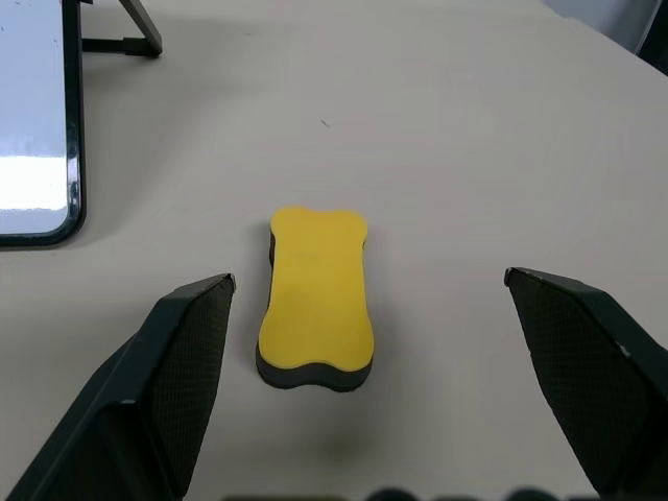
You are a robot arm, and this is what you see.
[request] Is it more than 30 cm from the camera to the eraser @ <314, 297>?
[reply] No
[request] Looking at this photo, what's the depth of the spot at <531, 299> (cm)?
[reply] The depth is 9.2 cm.
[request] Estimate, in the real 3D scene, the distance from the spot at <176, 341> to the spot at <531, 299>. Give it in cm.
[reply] I'd say 7.5 cm.
